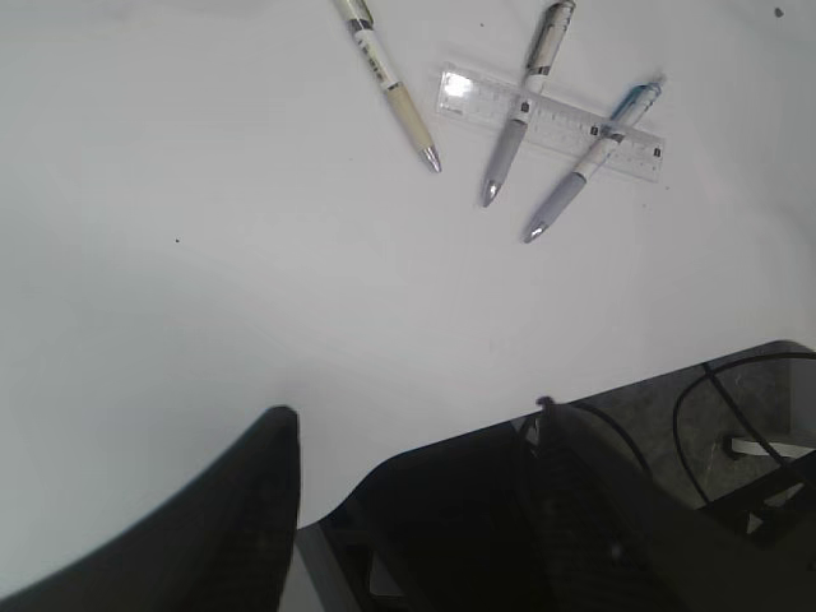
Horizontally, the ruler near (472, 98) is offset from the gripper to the right.
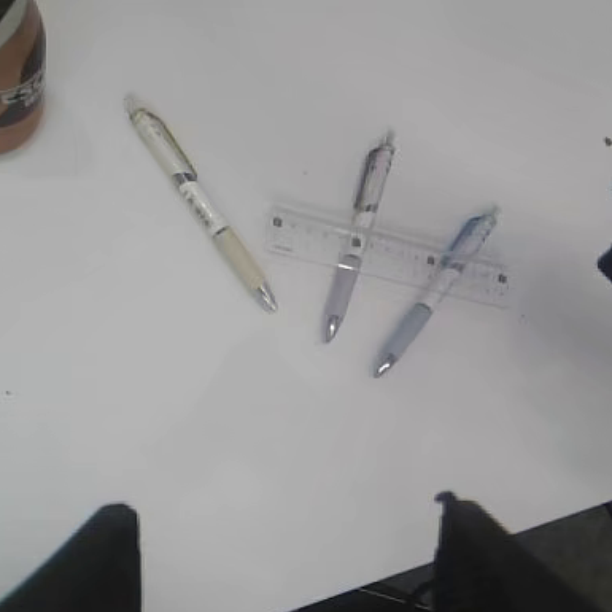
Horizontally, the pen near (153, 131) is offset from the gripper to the left.
